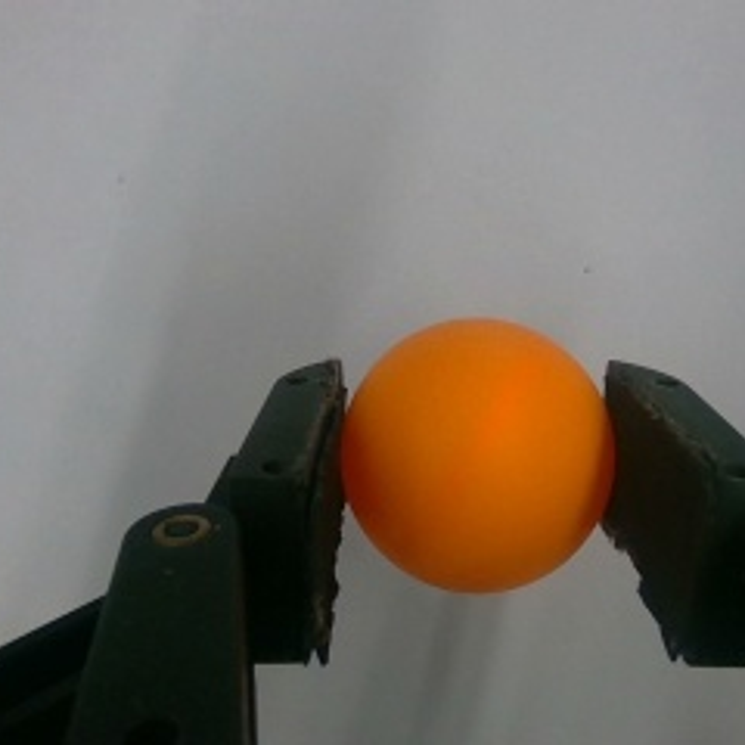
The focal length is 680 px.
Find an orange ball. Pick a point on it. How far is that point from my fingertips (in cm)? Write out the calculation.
Where the fingertips would meet: pixel (473, 417), depth ≈ 11.4 cm
Orange ball: pixel (476, 433), depth ≈ 7.7 cm
Forward = object depth − fingertip depth = 7.7 − 11.4 = -3.7 cm
Right of the fingertips ≈ -0.3 cm
Down from the fingertips ≈ -0.1 cm
Total distance = √(forward² + right² + down²) = √((-3.7)² + (-0.3)² + (-0.1)²) = 3.7 cm
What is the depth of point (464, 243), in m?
0.173
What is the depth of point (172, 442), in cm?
17.3
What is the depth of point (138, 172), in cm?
18.5
